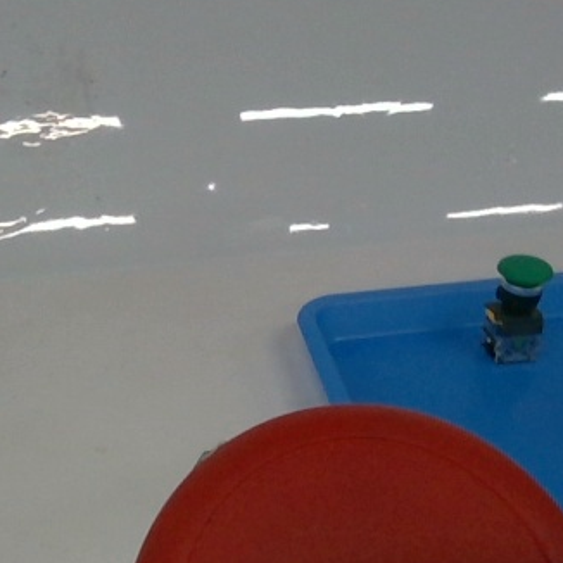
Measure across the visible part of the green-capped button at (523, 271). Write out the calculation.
Actual size ≈ 3.9 cm
Opposite edges: (499, 271), (553, 271)
Size in the image = 553 − 499 = 54 px
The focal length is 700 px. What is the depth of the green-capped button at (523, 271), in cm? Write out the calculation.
Distance from the camera = focal length × actual size / size in the image = 700 × 3.9 / 54 = 50.6 cm
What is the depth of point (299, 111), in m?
0.683
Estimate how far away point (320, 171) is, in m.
0.698
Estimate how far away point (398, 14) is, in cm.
68.0
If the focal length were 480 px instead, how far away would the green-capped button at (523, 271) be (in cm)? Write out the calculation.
Distance from the camera = focal length × actual size / size in the image = 480 × 3.9 / 54 = 34.7 cm
